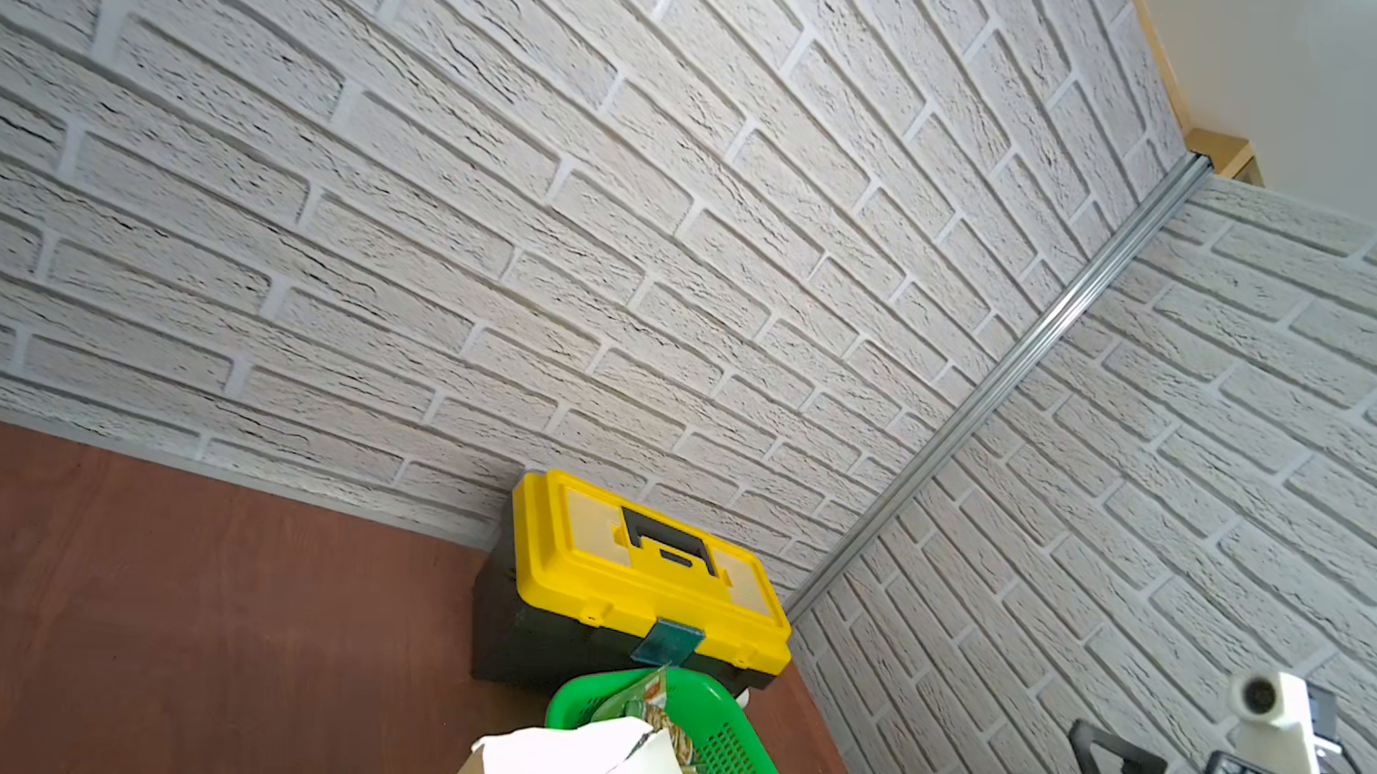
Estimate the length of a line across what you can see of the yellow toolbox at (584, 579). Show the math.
Physical size ≈ 34.9 cm
Edge pixels: (476, 577), (769, 583)
Apparent size = √((769 - 476)² + (583 - 577)²) = 293 px
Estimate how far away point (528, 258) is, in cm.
65.6
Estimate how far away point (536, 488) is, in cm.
66.3
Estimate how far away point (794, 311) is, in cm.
80.8
